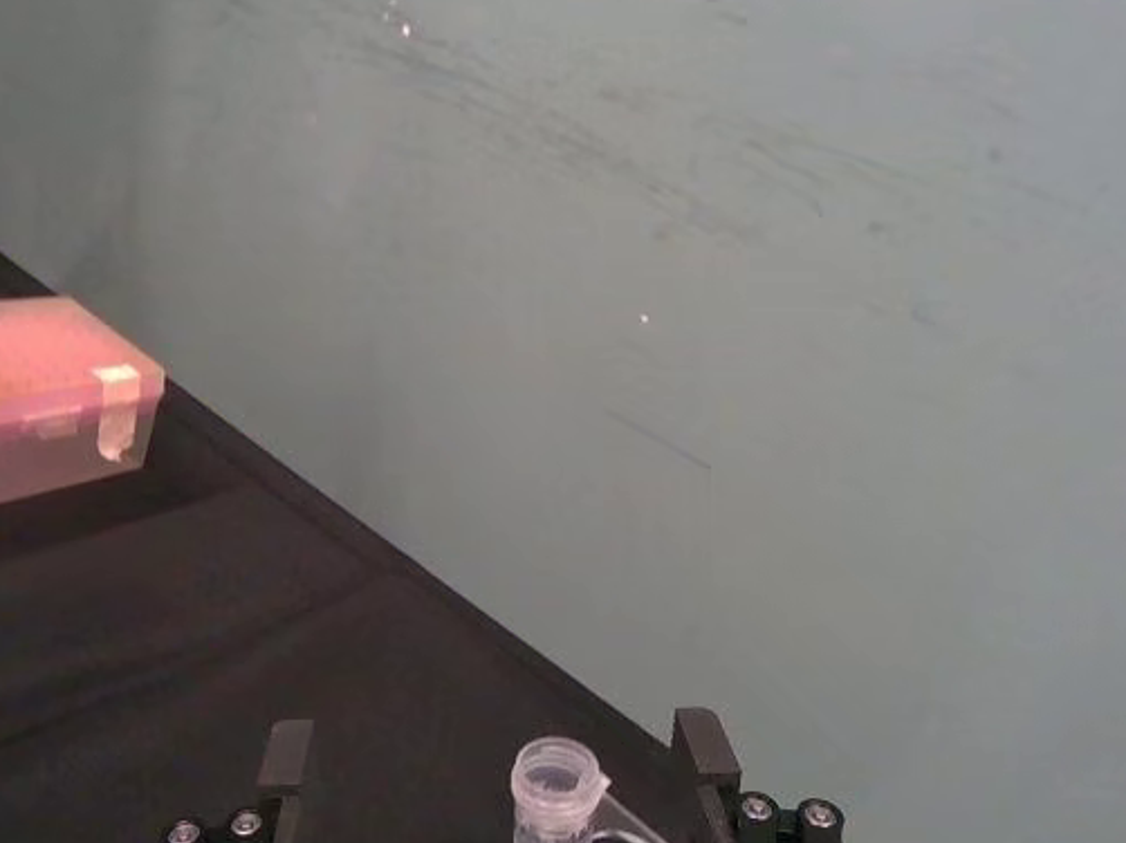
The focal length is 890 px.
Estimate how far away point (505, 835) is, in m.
0.321
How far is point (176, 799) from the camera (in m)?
0.289
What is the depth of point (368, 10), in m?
0.783
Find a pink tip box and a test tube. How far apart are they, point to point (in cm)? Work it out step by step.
Pink tip box: pixel (28, 397), depth ~ 36.3 cm
Test tube: pixel (557, 781), depth ~ 18.5 cm
Difference in the image plane ~ 21.7 cm
Depth difference = 36.3 - 18.5 = 17.8 cm
Distance = sqrt(difference in the image plane**2 + depth difference**2) = sqrt(21.7**2 + 17.8**2) = 28.1 cm
